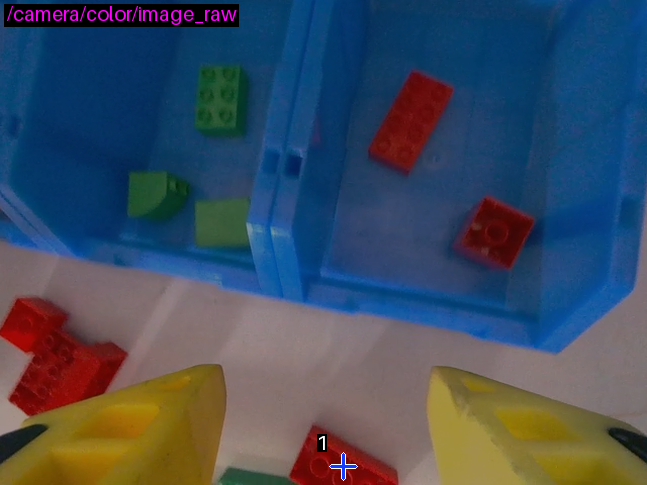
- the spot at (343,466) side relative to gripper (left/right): Right.
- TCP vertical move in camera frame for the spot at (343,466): Down.
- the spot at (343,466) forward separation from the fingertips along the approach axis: 92mm.
